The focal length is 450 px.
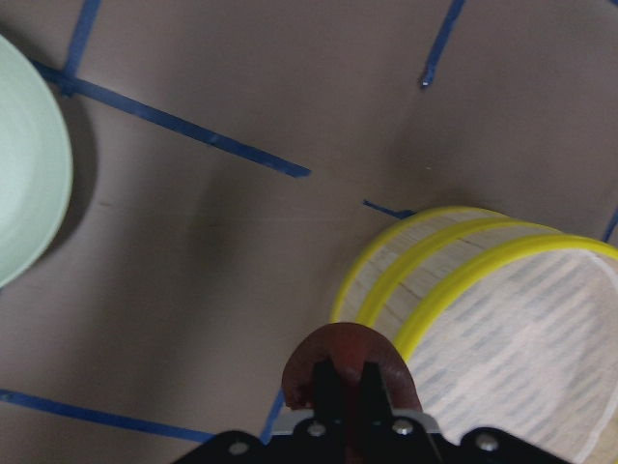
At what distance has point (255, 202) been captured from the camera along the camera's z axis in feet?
1.130

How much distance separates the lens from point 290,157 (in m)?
0.341

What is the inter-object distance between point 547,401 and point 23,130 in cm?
42.5

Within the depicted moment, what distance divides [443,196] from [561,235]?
0.359ft

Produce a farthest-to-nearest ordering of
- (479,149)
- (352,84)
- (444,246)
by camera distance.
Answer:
(479,149)
(352,84)
(444,246)

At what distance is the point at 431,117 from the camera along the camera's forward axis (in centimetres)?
35.3

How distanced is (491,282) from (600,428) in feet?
0.524

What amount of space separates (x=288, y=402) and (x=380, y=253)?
20.4cm

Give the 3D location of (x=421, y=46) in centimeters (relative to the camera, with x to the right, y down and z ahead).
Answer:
(7.7, -13.8, 33.5)

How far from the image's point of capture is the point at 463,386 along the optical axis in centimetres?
32.8

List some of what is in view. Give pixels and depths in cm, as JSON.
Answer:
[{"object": "dark reddish-brown bun", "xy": [348, 363], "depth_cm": 15.0}]

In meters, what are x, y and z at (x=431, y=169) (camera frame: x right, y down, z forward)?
(0.092, -0.051, 0.366)

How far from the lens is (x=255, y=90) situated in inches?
12.65

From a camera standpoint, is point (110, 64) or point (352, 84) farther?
point (352, 84)

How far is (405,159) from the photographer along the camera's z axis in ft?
1.177

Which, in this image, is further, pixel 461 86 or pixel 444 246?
pixel 461 86

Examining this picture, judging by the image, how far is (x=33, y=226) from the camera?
313mm

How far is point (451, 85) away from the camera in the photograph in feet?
1.144
